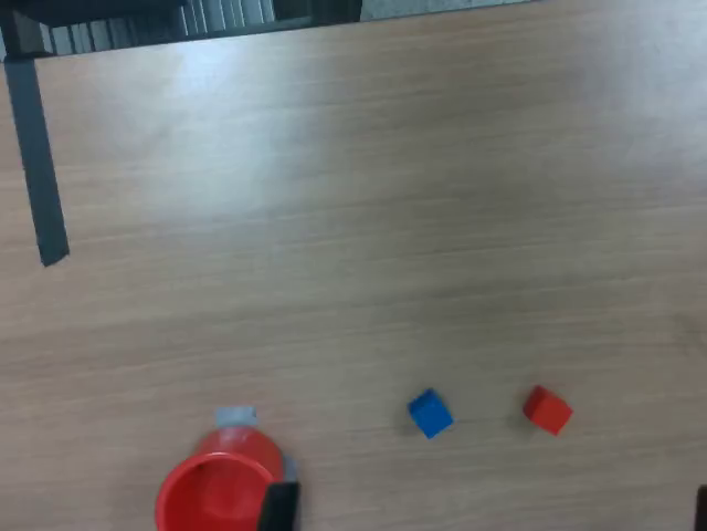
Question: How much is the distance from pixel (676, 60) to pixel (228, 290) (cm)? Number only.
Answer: 39.5

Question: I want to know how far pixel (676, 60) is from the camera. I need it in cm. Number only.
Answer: 52.8

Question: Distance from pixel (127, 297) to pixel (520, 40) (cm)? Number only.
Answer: 36.9

